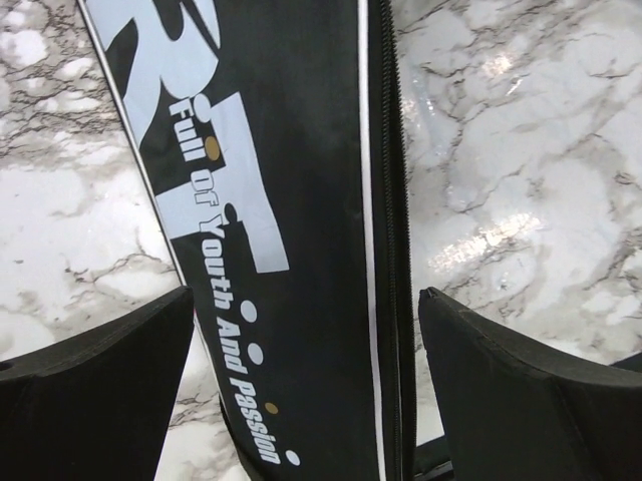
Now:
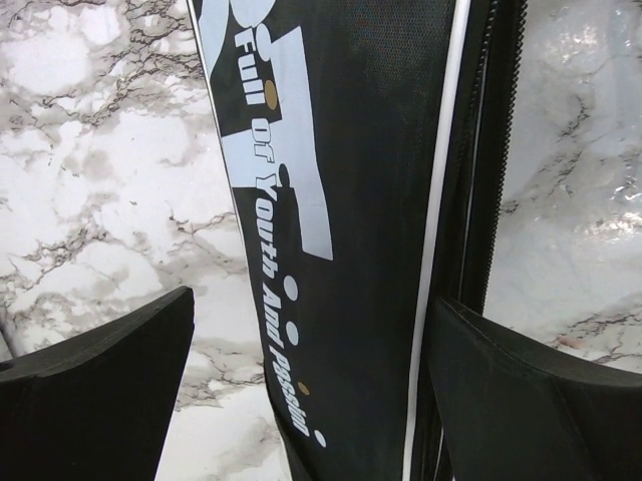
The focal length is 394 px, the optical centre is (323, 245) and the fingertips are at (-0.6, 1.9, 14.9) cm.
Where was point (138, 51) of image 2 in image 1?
[21, 111]
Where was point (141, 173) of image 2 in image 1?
[29, 229]
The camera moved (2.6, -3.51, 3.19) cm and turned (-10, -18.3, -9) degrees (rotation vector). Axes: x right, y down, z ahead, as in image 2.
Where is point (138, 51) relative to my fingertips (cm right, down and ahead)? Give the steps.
Match in image 1: (21, 111)
Lens distortion: small
Corrected for the turn = (21, 111) rotated by (10, 18.3, 9) degrees = (197, 24)
Parallax in x = 197 - 138 = 59 px
Pixels from centre = 197 - 323 = -126 px
Depth = (focal length * move right - pixels from centre * move ahead) / parallax = (394 * 2.6 - (-126) * 3.19) / 59 = (1024.4 - (-401.94)) / 59 = 1426.34 / 59 = 24.2 cm
Right of the camera: about -11.5 cm
Down from the camera: about -12.0 cm
Offset = (right, down, depth) - fingertips = (-11.5, -12.0, 24.2) - (-0.6, 1.9, 14.9) = (-10.9, -13.9, 9.3) cm
Would closing now pinch that exact spot? no
